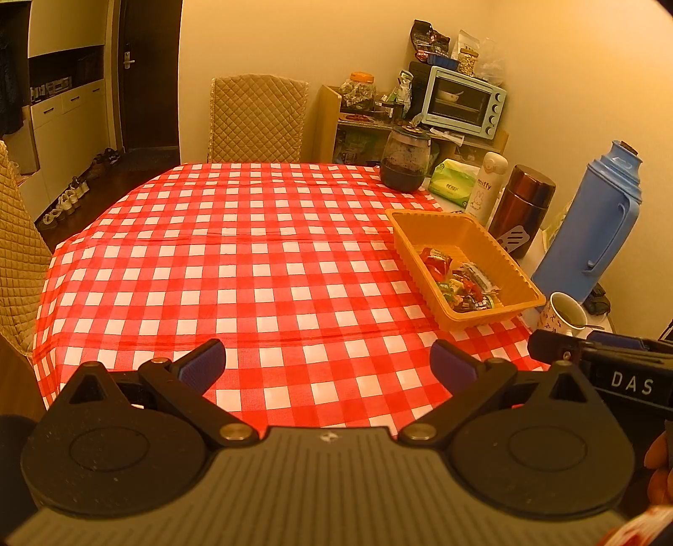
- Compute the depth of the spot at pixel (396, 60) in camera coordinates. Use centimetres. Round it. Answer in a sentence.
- Relative to the camera, the spot at pixel (396, 60) sits at a depth of 135 cm.
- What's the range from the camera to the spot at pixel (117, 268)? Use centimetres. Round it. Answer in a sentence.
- From the viewpoint of this photo, the spot at pixel (117, 268) is 44 cm away.
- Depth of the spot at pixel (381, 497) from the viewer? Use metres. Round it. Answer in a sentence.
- The camera is separated from the spot at pixel (381, 497) by 0.04 m.
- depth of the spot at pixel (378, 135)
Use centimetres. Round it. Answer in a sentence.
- Along the camera's viewing axis, the spot at pixel (378, 135) is 159 cm out.
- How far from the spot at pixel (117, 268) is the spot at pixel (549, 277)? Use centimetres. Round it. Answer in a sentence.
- The real-world distance between the spot at pixel (549, 277) and the spot at pixel (117, 268) is approximately 77 cm.
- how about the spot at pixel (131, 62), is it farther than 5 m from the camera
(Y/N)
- N.
